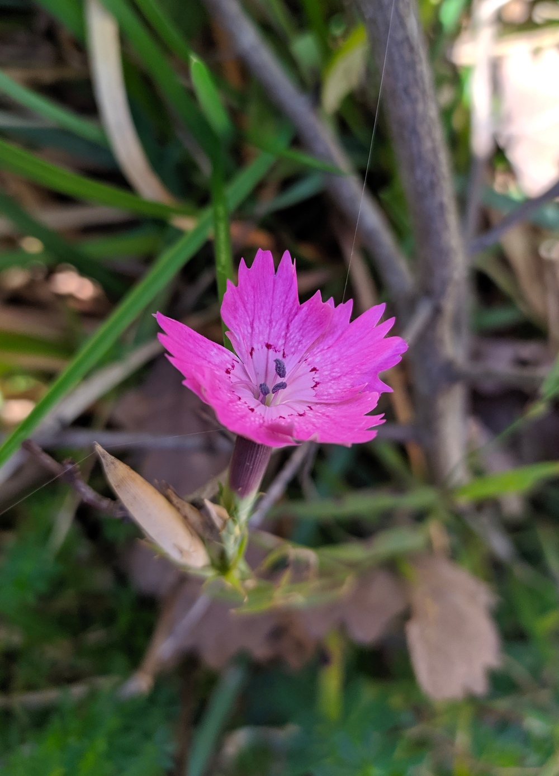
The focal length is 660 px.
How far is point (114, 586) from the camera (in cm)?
15.6
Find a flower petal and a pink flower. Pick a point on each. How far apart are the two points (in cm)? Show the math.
Flower petal: pixel (271, 316), depth ≈ 8.0 cm
Pink flower: pixel (287, 360), depth ≈ 8.3 cm
Offset across the image ≈ 0.6 cm
Depth offset = 8.3 - 8.0 = 0.3 cm
Total distance = √(offset across the image² + depth offset²) = √(0.6² + 0.3²) = 0.7 cm
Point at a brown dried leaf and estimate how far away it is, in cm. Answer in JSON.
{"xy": [449, 629], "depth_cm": 14.7}
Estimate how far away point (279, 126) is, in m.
0.13
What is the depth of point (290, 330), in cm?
8.1
